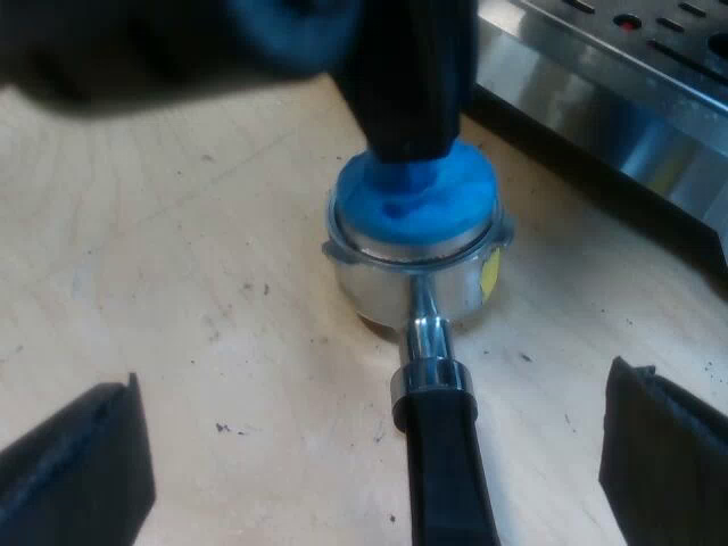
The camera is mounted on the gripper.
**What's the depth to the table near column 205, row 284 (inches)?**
I'd say 10.2 in.

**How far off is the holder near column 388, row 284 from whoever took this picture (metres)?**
Looks like 0.219 m.

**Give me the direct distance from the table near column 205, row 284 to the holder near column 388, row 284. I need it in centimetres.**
About 7.8 cm.

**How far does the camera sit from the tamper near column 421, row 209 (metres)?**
Depth: 0.206 m.

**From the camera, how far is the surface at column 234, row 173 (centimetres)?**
Its depth is about 29.5 cm.

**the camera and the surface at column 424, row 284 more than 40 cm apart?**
no

